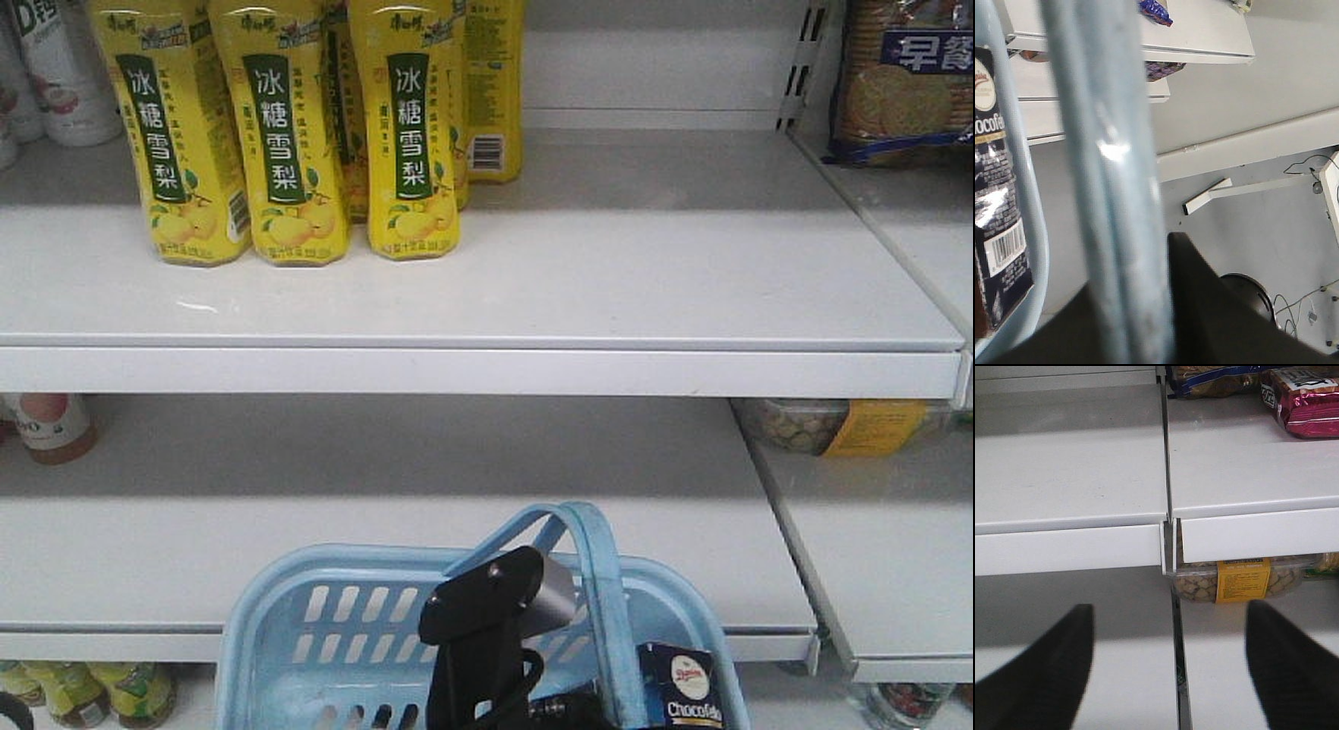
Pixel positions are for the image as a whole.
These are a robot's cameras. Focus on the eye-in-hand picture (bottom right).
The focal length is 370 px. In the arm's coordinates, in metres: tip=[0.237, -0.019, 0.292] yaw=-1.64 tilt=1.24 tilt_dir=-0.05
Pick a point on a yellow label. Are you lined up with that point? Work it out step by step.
Yellow label: pixel (1241, 580)
Going straight down, the gripper lands at: (1170, 682)
Offset right in the image ≈ 0.096 m
Offset up in the image ≈ 0.288 m
Image right, in the arm's axes = (cos(yaw), sin(yaw)) = (cos(-1.64), sin(-1.64)) = (-0.069, -0.998)
Image up, in the arm's axes = (-sin(yaw), cos(yaw)) = (0.998, -0.069)
Move = offset right × image right + offset up × image up = 0.096 × (-0.069, -0.998) + 0.288 × (0.998, -0.069) = (0.281, -0.116) m
New position = tip + move = (0.237, -0.019) + (0.281, -0.116) = (0.518, -0.135) m
Length of the move = √(0.281² + (-0.116)²) = 0.304 m
Lined up (within 0.02 m)? 0.304 ≥ 0.02, so no
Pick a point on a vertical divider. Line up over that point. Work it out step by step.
Vertical divider: pixel (1173, 563)
Going straight down, the gripper lands at: (1170, 682)
Offset right in the image ≈ 0.002 m
Offset up in the image ≈ 0.105 m
Image right, in the arm's axes = (cos(yaw), sin(yaw)) = (cos(-1.64), sin(-1.64)) = (-0.069, -0.998)
Image up, in the arm's axes = (-sin(yaw), cos(yaw)) = (0.998, -0.069)
Move = offset right × image right + offset up × image up = 0.002 × (-0.069, -0.998) + 0.105 × (0.998, -0.069) = (0.105, -0.009) m
New position = tip + move = (0.237, -0.019) + (0.105, -0.009) = (0.342, -0.028) m
Length of the move = √(0.105² + (-0.009)²) = 0.105 m
Lined up to begin with (within 0.02 m)? 0.105 ≥ 0.02, so no
